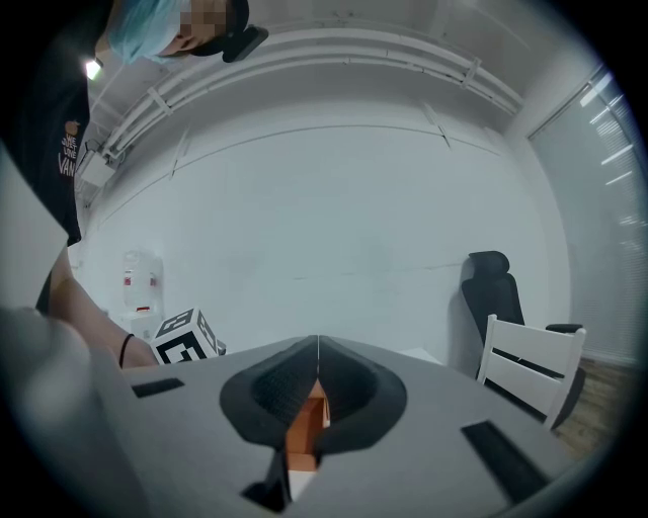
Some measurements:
Operator: Report the point-to-point distance between the spot at pixel 334,133 and the spot at pixel 254,166. I need it in cm.
Robot: 62.6
Operator: Estimate the distance that separates the spot at pixel 257,124 and the spot at pixel 421,167. I need it in cm.
Robot: 136.5
Operator: the spot at pixel 306,209 further than 46 cm from cam
Answer yes or no.
Robot: Yes
